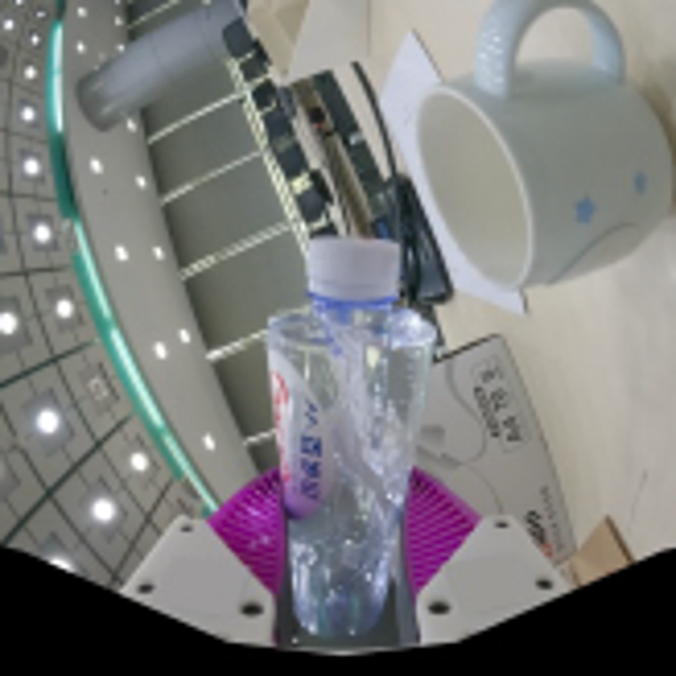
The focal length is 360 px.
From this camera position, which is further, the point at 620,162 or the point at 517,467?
the point at 517,467

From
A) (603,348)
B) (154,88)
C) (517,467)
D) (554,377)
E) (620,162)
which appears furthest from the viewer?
(154,88)

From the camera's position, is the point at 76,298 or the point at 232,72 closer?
the point at 76,298

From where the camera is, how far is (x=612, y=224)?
0.09 m

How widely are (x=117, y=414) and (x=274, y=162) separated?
4275 mm

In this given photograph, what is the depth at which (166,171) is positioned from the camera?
513.8 centimetres

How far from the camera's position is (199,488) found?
349.4 centimetres

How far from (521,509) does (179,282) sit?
550.5cm

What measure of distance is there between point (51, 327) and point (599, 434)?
311.5cm

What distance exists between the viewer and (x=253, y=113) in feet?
16.55

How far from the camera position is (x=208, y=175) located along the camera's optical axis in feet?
16.80

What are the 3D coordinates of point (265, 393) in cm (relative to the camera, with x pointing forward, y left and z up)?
(520.3, 106.4, -82.2)

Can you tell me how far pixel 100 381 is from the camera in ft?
8.51

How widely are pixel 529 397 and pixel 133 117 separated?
705.6cm

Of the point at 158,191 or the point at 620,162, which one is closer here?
the point at 620,162

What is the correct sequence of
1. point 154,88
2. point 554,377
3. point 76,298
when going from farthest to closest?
point 154,88
point 76,298
point 554,377

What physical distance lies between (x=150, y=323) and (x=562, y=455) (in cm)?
427.4

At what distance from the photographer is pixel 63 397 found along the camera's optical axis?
6.724 ft

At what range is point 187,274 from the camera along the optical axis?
17.071ft

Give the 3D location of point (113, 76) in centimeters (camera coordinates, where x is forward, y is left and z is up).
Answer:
(278.6, 280.0, 318.2)

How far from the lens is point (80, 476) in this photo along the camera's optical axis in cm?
188.9

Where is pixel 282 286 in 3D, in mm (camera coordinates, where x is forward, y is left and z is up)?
(5165, 812, 747)

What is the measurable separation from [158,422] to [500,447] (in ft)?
12.08
